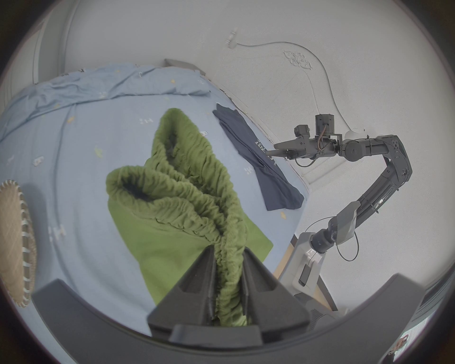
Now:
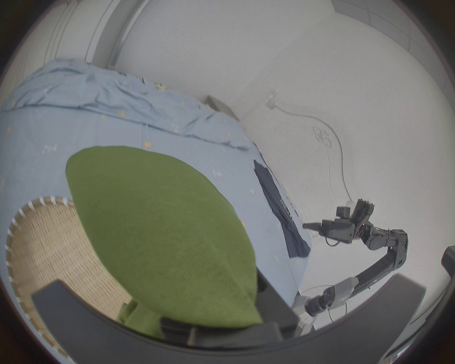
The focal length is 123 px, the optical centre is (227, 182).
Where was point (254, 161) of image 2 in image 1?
[217, 104]
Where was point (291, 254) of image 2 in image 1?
[270, 206]
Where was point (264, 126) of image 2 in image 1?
[228, 68]
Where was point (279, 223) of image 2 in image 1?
[249, 166]
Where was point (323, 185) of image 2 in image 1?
[311, 117]
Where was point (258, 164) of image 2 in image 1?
[223, 107]
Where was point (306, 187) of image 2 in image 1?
[290, 123]
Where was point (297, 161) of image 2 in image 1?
[273, 94]
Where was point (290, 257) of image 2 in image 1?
[269, 209]
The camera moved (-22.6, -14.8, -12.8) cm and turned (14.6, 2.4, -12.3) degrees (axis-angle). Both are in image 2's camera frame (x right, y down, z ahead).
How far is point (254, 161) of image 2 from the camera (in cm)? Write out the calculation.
Same point in image 1: (217, 104)
Lens distortion: too large to triangulate
Depth by eye: about 96.4 cm
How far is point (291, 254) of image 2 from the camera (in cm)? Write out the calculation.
Same point in image 1: (270, 206)
Lens distortion: too large to triangulate
Depth by eye: about 55.4 cm
